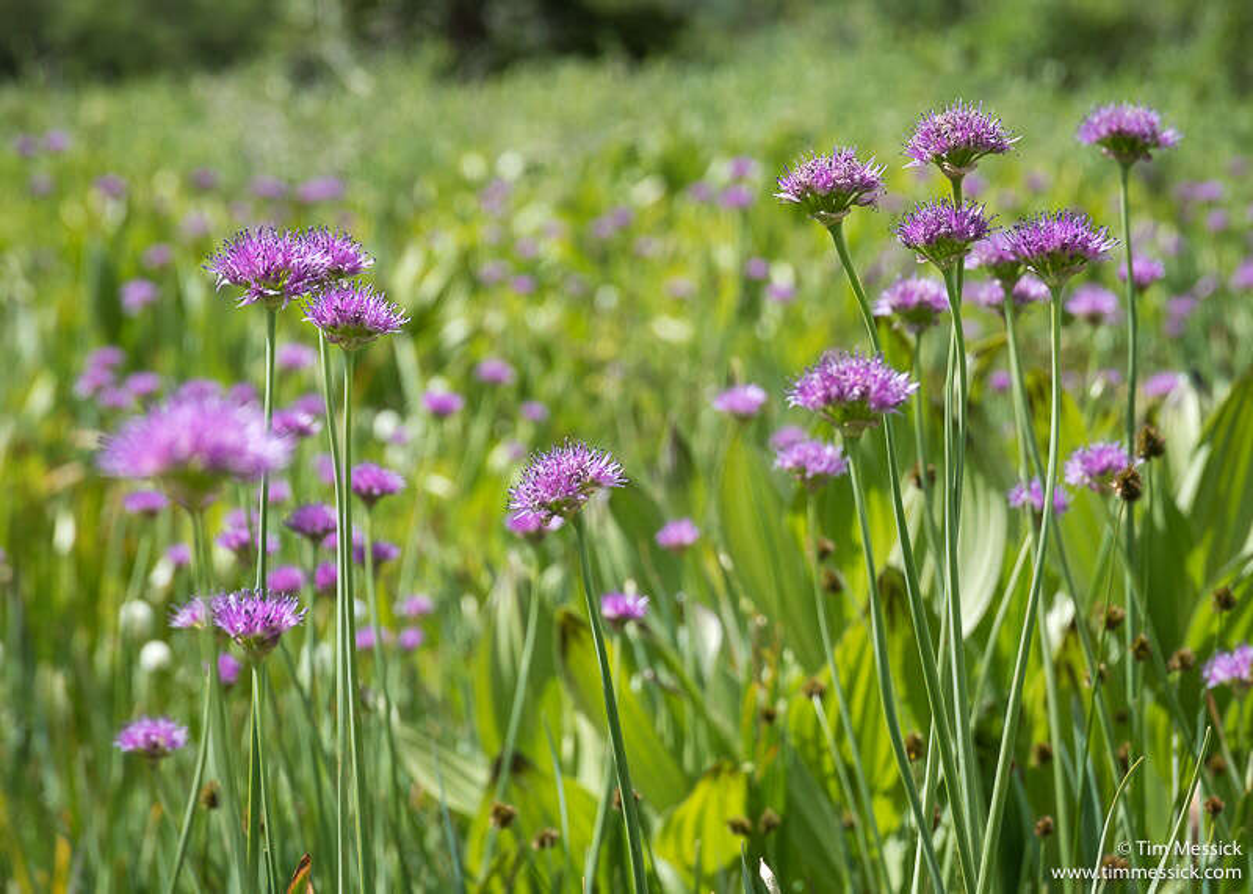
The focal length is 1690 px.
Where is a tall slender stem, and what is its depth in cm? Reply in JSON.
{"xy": [915, 600], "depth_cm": 53.5}
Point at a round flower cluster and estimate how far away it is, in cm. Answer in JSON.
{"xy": [851, 390], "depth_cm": 54.0}
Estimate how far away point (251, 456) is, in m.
0.424
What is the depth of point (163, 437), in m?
0.426
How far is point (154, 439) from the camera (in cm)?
42.7
